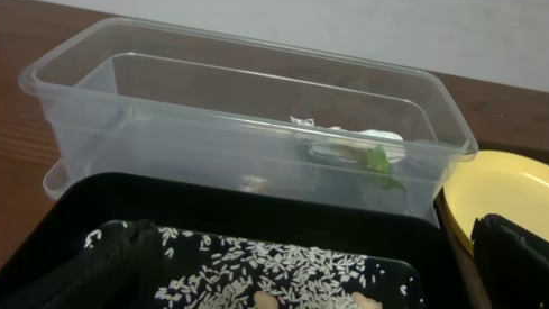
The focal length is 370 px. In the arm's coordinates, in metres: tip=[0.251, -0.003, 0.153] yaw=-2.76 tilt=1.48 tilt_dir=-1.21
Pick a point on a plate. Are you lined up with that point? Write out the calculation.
Plate: pixel (505, 184)
Going straight down, the gripper lands: below the image
Gap right in the image ~ 0.238 m
Gap up in the image ~ 0.222 m
Image right, in the arm's axes = (cos(yaw), sin(yaw)) = (cos(-2.76), sin(-2.76)) = (-0.928, -0.372)
Image up, in the arm's axes = (-sin(yaw), cos(yaw)) = (0.372, -0.928)
Move = gap right * image right + gap up * image up = 0.238 * (-0.928, -0.372) + 0.222 * (0.372, -0.928) = (-0.138, -0.295) m
New position = tip + move = (0.251, -0.003) + (-0.138, -0.295) = (0.113, -0.298) m
Distance to move = sqrt((-0.138)**2 + (-0.295)**2) = 0.326 m
Lined up (within 0.02 m)? 0.326 >= 0.02, so no
